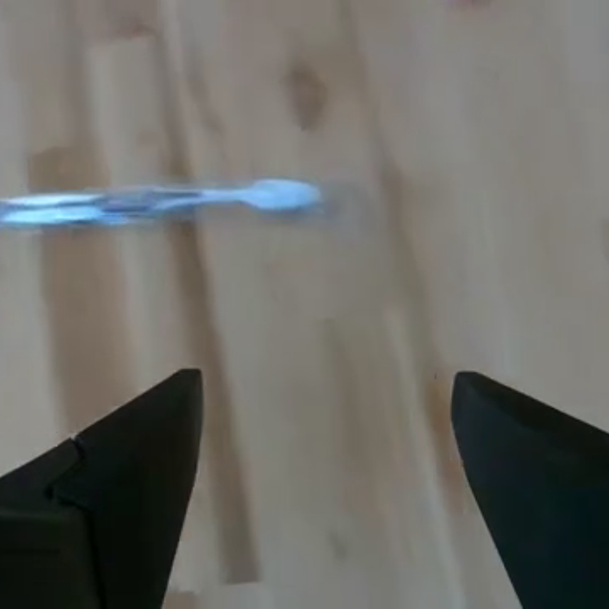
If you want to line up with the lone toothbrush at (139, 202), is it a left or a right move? It's left for the lone toothbrush at (139, 202).
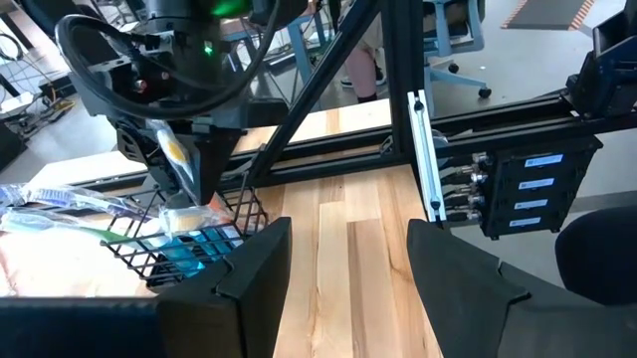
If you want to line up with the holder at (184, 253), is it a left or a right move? It's left for the holder at (184, 253).
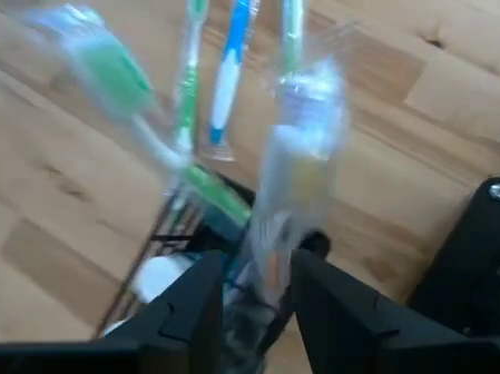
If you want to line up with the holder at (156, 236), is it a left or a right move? It's left for the holder at (156, 236).
